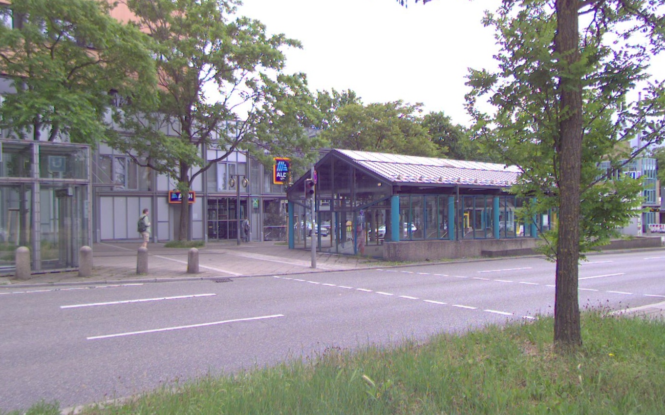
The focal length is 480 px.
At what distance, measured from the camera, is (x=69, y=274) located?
12.2 meters

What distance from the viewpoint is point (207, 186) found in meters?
31.4

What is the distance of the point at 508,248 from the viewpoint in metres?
22.7

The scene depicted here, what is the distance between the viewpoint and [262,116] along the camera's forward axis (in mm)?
25661

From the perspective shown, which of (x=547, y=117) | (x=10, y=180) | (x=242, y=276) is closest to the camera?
(x=547, y=117)

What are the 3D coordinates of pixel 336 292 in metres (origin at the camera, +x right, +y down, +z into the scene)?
(0.07, 1.69, 10.00)

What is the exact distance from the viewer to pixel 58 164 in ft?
50.3

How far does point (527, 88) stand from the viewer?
4.28 meters

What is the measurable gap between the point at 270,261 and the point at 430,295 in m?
8.35

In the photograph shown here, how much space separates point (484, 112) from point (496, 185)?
29.1 inches

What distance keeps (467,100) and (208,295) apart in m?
6.49

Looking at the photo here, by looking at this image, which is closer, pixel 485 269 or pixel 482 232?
pixel 485 269

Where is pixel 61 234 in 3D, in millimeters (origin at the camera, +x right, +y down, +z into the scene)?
(-8225, 795, 14094)

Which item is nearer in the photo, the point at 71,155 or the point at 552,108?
the point at 552,108

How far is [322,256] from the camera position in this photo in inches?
744

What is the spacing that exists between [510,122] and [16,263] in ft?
39.3

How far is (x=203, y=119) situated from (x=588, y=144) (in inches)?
994

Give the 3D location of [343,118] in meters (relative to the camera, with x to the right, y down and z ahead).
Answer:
(0.73, -5.87, 33.25)

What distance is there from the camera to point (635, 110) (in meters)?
4.98

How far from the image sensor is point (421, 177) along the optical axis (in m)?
20.2

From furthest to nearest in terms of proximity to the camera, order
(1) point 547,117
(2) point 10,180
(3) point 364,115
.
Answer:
(3) point 364,115
(2) point 10,180
(1) point 547,117

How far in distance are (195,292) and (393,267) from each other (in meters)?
7.66

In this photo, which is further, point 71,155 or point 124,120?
point 124,120
